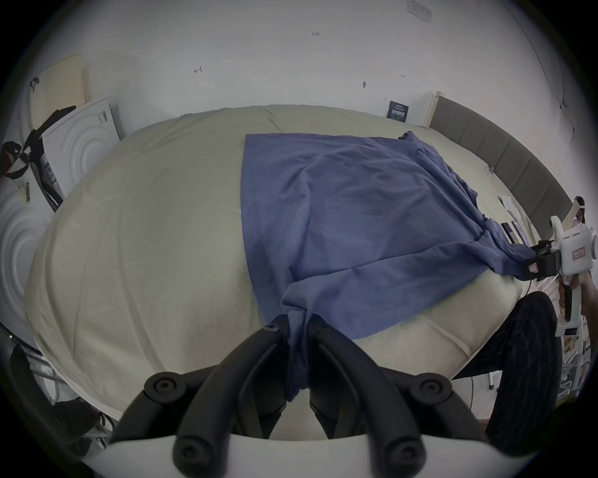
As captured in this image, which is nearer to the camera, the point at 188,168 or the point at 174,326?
the point at 174,326

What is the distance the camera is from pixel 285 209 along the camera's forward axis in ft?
0.702

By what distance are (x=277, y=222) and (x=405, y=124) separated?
3.621 feet

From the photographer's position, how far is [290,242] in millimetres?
179

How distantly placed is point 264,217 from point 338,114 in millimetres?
739

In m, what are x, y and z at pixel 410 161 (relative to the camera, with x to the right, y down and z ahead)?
(0.256, -0.180, 0.329)

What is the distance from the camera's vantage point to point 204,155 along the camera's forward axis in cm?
31.2

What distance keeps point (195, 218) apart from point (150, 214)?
9.1 cm

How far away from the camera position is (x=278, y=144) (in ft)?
1.102

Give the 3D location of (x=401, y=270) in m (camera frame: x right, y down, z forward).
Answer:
(0.112, 0.034, 0.171)

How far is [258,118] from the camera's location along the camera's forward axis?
20.17 inches

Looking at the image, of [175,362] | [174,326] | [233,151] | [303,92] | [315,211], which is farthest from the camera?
[303,92]

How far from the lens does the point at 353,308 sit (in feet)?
0.474

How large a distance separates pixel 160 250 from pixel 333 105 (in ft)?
3.839

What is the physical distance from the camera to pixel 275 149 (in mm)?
320

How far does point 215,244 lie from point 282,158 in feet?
0.661

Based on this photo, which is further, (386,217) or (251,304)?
(386,217)

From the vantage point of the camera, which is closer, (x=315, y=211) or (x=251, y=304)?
(x=251, y=304)

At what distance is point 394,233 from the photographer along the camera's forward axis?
0.206 m

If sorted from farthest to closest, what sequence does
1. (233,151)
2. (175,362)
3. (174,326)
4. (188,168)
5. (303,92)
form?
(303,92)
(233,151)
(188,168)
(174,326)
(175,362)

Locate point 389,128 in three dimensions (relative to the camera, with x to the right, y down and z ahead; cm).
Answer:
(40.0, -49.3, 61.6)

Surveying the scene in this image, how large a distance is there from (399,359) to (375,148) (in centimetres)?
40.4

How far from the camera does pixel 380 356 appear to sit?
0.126 meters
